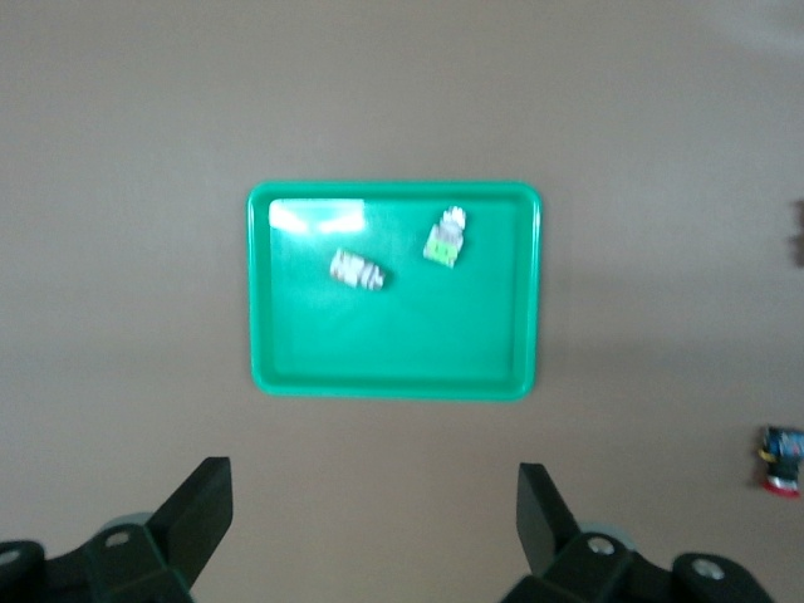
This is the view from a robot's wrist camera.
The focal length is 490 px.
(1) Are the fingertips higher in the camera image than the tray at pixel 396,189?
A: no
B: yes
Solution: A
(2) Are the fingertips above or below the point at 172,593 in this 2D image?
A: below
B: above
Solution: B
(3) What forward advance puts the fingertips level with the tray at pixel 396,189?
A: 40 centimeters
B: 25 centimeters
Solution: A
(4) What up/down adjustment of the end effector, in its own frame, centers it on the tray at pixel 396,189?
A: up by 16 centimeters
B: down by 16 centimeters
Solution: A
